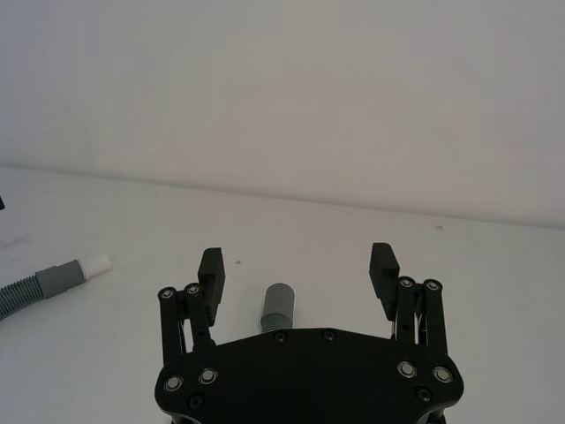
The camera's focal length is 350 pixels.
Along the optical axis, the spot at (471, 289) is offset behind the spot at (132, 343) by 0.065 metres.
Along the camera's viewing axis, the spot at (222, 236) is 0.413 metres out.
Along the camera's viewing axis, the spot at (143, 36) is 0.417 metres out.
